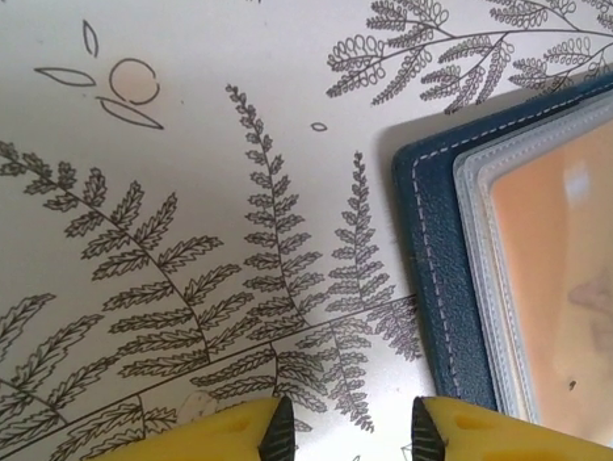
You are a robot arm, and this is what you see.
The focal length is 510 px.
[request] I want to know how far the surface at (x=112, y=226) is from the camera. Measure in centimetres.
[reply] 8.6
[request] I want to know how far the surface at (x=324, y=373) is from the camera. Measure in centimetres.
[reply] 10.7
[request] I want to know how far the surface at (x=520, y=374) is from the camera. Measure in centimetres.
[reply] 11.8
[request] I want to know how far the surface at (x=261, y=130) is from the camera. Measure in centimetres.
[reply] 9.4
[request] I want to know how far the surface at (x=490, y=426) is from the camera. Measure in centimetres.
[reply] 7.4
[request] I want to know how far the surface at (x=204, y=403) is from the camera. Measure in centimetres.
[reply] 9.7
